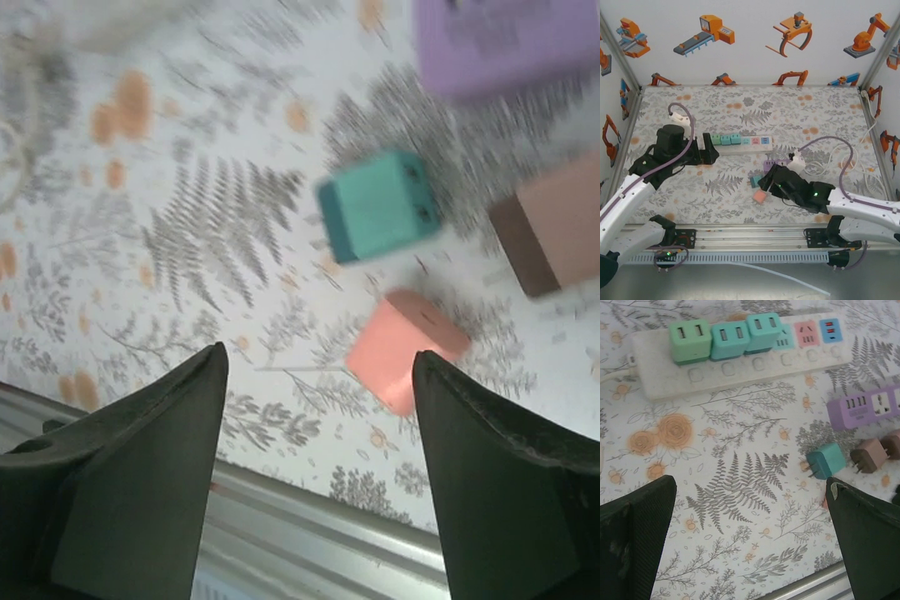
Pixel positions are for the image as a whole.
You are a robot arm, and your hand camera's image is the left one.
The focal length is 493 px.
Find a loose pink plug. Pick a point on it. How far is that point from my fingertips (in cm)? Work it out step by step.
Where the fingertips would meet: pixel (318, 361), depth ≈ 14.9 cm
Loose pink plug: pixel (404, 351), depth ≈ 21.3 cm
Ahead = object depth − fingertip depth = 21.3 − 14.9 = 6.4 cm
Right of the fingertips ≈ 3.6 cm
Down from the fingertips ≈ 0.4 cm
Distance = √(ahead² + right² + down²) = √(6.4² + 3.6² + 0.4²) = 7.4 cm
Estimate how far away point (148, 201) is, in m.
0.35
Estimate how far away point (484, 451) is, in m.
0.08
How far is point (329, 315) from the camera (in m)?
0.27
